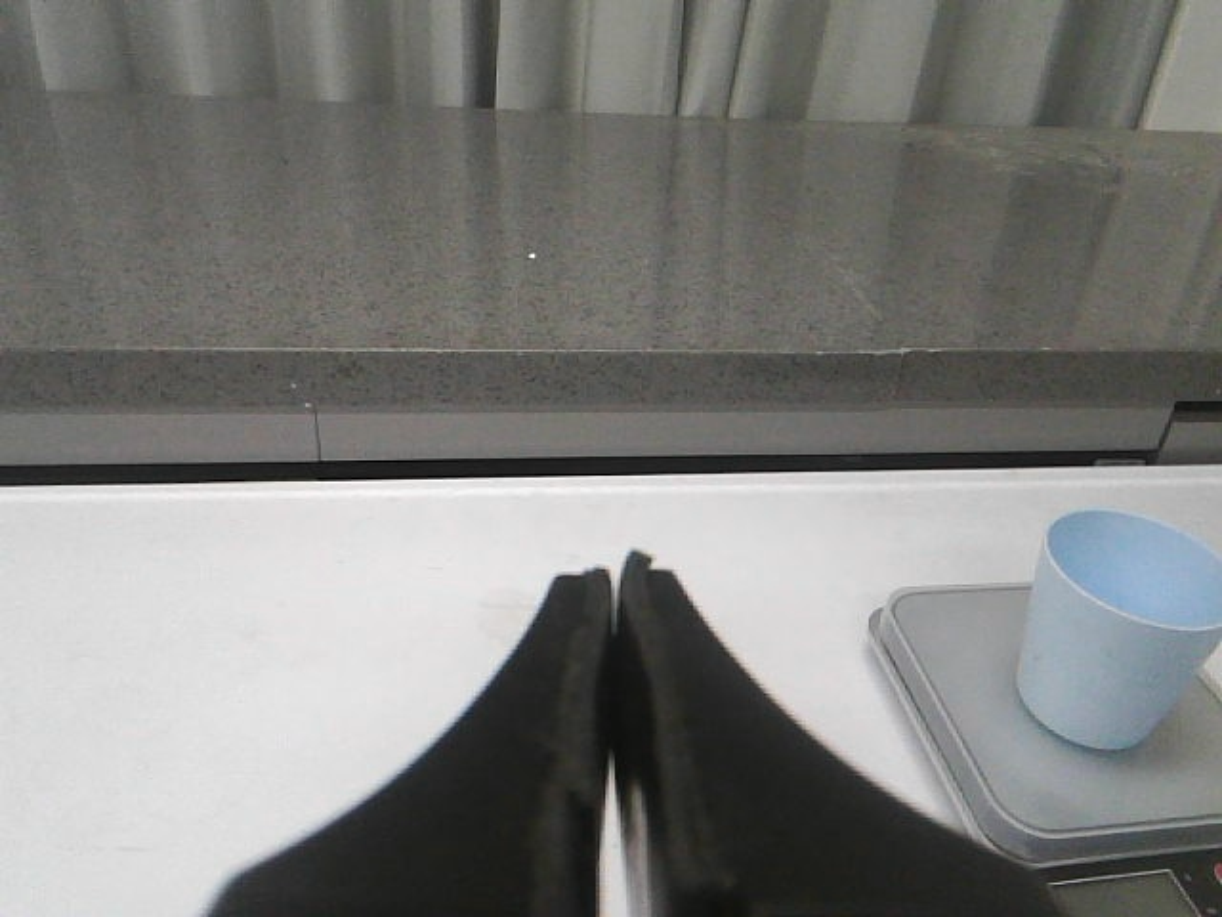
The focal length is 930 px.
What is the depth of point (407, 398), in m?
0.581
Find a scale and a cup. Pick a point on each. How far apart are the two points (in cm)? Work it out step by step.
Scale: at (1117, 826), depth ≈ 37.5 cm
Cup: at (1127, 591), depth ≈ 41.4 cm
Difference across the image ≈ 9.0 cm
Depth difference = 41.4 − 37.5 = 3.9 cm
Straight-line distance = √(difference across the image² + depth difference²) = √(9.0² + 3.9²) = 9.8 cm
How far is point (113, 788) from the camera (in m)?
0.405
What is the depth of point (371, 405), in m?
0.582
